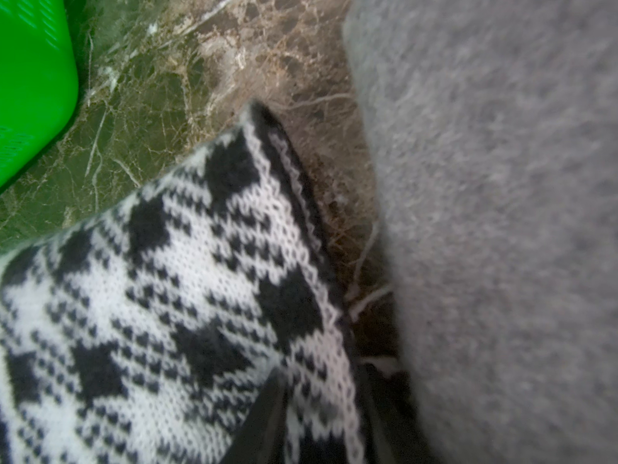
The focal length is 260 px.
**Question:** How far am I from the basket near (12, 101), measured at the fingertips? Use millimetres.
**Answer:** The basket near (12, 101) sits 225 millimetres from the gripper's fingertips.

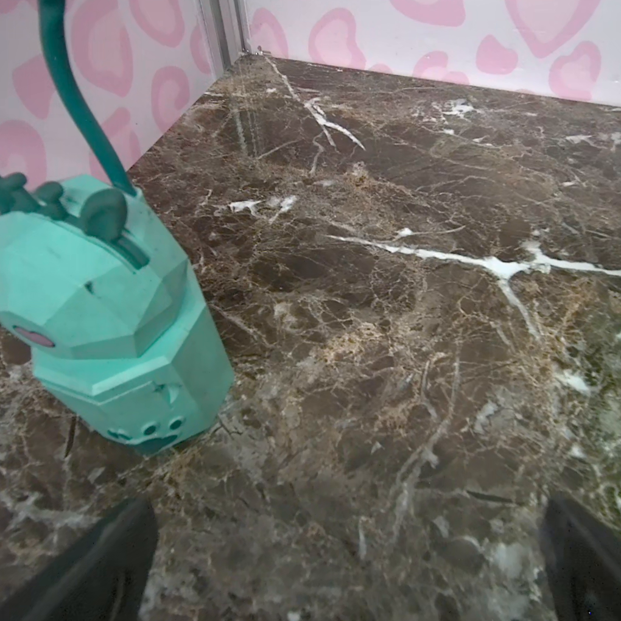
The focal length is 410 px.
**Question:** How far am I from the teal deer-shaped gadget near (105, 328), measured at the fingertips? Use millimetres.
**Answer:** The teal deer-shaped gadget near (105, 328) sits 84 millimetres from the gripper's fingertips.

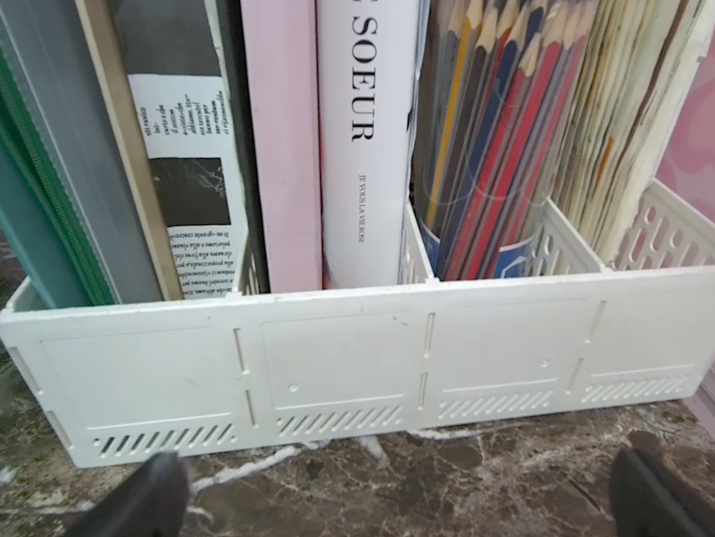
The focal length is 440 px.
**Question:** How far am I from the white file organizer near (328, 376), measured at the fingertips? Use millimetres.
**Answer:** The white file organizer near (328, 376) sits 109 millimetres from the gripper's fingertips.

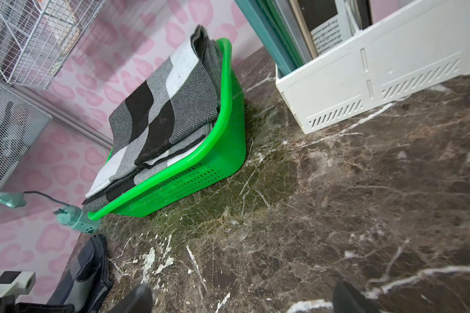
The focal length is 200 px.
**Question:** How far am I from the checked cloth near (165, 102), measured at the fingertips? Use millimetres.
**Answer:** The checked cloth near (165, 102) sits 317 millimetres from the gripper's fingertips.

